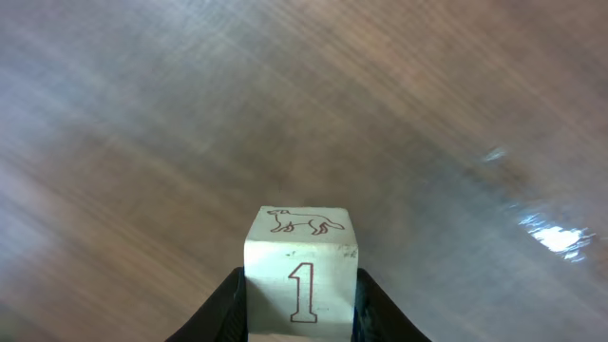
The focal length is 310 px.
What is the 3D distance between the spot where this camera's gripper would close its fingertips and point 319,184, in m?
0.054

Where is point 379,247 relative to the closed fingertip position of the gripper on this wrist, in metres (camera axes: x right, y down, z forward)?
(0.038, 0.003, 0.054)

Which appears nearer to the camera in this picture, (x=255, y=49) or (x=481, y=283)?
(x=255, y=49)

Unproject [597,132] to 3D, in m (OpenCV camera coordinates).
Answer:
(0.121, -0.015, 0.125)

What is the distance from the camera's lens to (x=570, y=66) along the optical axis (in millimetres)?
118

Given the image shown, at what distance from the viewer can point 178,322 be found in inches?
6.74

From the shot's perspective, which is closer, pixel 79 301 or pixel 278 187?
pixel 278 187

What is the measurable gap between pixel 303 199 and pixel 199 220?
53mm

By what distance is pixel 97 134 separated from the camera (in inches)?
5.51

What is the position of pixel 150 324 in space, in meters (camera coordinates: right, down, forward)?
(-0.085, 0.087, 0.173)

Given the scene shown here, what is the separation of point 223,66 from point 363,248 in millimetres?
104

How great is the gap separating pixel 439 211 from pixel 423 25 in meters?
0.080

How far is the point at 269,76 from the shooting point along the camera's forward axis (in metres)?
0.127

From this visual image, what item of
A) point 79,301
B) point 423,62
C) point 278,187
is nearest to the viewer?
point 423,62

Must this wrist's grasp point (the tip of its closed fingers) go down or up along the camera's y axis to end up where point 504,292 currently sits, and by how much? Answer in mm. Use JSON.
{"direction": "down", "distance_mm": 26}

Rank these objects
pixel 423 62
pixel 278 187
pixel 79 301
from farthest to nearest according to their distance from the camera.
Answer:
pixel 79 301 → pixel 278 187 → pixel 423 62

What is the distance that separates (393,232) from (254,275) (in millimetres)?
82

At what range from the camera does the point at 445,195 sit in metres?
0.138

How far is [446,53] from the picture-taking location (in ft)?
0.394

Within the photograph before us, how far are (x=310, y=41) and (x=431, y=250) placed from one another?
0.361 ft

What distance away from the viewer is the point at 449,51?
12.0cm

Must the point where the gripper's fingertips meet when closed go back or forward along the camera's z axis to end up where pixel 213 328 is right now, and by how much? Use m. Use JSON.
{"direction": "back", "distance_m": 0.034}

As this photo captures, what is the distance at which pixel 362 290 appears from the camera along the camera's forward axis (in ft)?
0.258

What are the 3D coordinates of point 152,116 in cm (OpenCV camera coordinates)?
(-6.6, -2.4, 13.6)

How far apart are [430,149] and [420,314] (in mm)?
88

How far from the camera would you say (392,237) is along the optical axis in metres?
0.146

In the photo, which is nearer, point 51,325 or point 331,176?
point 331,176
